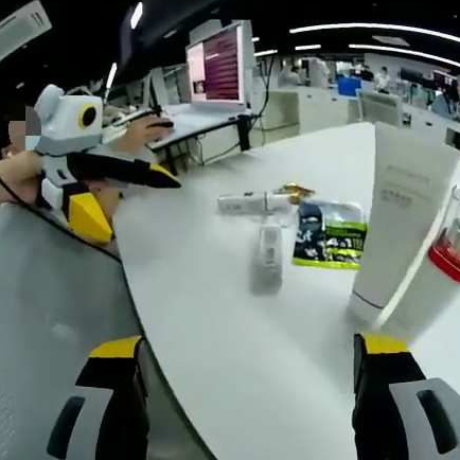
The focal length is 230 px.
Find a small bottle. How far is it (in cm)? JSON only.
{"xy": [251, 202], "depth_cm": 37.3}
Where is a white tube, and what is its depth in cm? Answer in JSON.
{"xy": [414, 165], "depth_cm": 11.0}
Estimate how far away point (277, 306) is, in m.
0.24
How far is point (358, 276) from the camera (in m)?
0.19
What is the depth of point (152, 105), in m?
1.20
